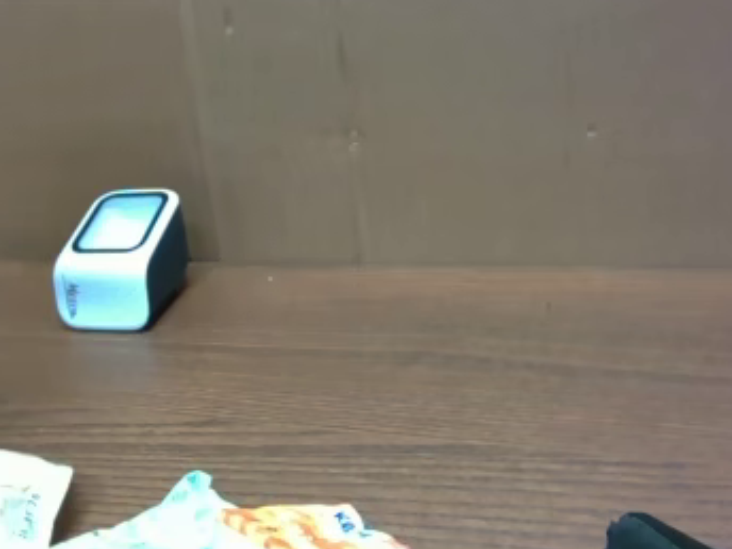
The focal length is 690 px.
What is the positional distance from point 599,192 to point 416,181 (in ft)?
0.484

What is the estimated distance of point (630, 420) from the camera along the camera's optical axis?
0.420m

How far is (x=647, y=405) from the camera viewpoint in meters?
0.433

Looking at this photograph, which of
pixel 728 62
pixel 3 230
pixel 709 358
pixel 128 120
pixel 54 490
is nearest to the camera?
pixel 54 490

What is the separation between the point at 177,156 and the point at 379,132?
20.1 centimetres

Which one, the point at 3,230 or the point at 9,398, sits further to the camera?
the point at 3,230

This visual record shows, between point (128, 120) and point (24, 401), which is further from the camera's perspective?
point (128, 120)

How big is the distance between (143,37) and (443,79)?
0.904 ft

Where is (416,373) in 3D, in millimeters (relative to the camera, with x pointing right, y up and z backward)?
(33, -68, -479)

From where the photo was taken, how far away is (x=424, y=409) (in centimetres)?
44.0

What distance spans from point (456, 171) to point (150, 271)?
0.892ft

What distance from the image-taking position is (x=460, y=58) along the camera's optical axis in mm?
568

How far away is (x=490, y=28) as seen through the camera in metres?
0.554

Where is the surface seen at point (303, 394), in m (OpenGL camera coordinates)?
(-0.043, -0.081, -0.462)

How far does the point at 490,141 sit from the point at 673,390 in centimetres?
24.6

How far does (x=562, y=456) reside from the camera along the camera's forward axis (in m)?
0.393

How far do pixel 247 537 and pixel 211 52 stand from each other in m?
0.463

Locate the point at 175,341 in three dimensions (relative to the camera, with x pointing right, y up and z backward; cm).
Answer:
(-15.5, -5.4, -54.4)

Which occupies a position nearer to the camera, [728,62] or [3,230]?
[728,62]

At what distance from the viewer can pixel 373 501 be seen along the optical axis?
367 millimetres

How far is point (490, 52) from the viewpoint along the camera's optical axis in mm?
562

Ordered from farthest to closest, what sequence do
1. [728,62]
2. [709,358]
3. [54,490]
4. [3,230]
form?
[3,230], [728,62], [709,358], [54,490]

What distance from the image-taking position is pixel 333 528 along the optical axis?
30.5 centimetres
